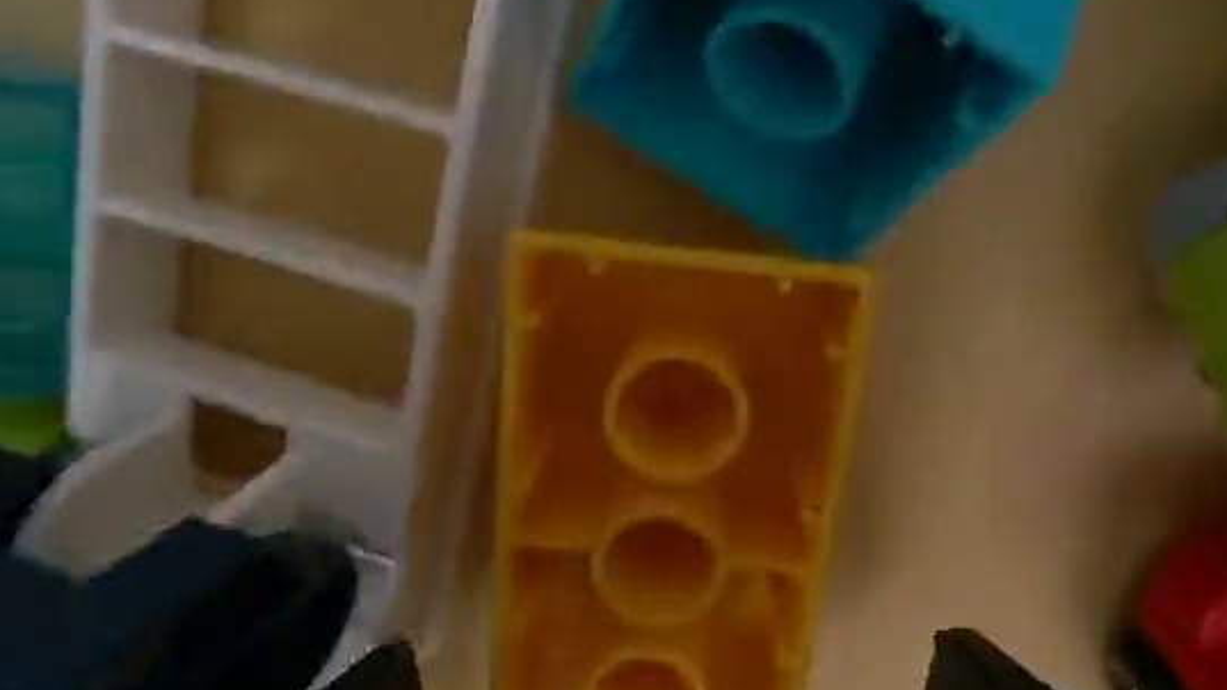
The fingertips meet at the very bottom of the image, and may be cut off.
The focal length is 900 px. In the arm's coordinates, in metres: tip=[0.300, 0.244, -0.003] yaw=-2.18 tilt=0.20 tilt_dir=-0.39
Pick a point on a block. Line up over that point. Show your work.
Block: pixel (684, 380)
Where the gripper would land: (680, 684)
Gap right in the image: about 0.001 m
Gap up in the image: about 0.034 m
Image right, in the arm's axes = (cos(yaw), sin(yaw)) = (cos(-2.18), sin(-2.18)) = (-0.572, -0.820)
Image up, in the arm's axes = (-sin(yaw), cos(yaw)) = (0.820, -0.572)
Move = gap right * image right + gap up * image up = 0.001 * (-0.572, -0.820) + 0.034 * (0.820, -0.572) = (0.027, -0.020) m
New position = tip + move = (0.300, 0.244) + (0.027, -0.020) = (0.327, 0.224) m
Distance to move = sqrt(0.027^2 + (-0.020)^2) = 0.034 m
Lined up already (within 0.02 m)? 0.034 >= 0.02, so no
